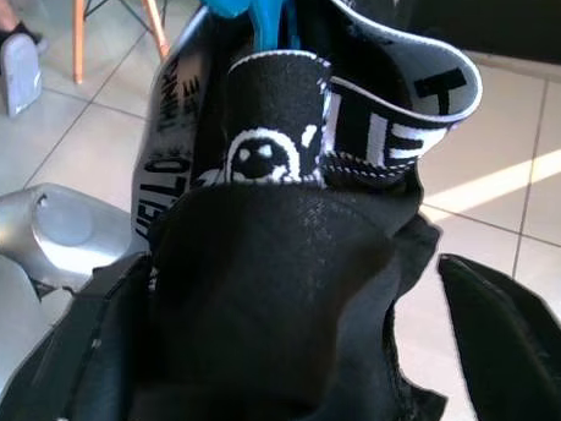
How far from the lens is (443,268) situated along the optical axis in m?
0.11

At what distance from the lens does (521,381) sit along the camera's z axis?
81 millimetres

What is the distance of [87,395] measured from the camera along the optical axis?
0.07 meters

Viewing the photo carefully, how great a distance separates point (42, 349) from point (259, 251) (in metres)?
0.04

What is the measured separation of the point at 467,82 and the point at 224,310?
68 mm

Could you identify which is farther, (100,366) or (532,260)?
(532,260)

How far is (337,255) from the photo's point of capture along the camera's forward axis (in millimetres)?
90

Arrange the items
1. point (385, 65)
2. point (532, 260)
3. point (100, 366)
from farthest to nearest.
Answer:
1. point (532, 260)
2. point (385, 65)
3. point (100, 366)

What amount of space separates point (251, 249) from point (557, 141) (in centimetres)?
115.6

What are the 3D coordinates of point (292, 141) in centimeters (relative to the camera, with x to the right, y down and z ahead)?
(0.2, -1.3, 9.3)

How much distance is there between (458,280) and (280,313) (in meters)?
0.04

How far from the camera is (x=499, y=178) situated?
1.05 meters

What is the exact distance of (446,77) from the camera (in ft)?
0.34

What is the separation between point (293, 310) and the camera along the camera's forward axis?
87 millimetres

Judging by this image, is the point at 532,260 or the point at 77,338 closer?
the point at 77,338

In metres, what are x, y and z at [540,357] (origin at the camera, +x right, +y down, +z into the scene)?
(0.041, 0.023, 0.079)

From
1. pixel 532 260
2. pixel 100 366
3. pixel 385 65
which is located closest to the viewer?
pixel 100 366

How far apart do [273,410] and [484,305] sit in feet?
0.15

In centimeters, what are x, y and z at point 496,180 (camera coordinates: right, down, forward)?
(44.8, -6.2, 104.5)

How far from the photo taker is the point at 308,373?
0.08 meters

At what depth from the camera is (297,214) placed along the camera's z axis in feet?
0.29

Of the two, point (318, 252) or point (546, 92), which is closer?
point (318, 252)
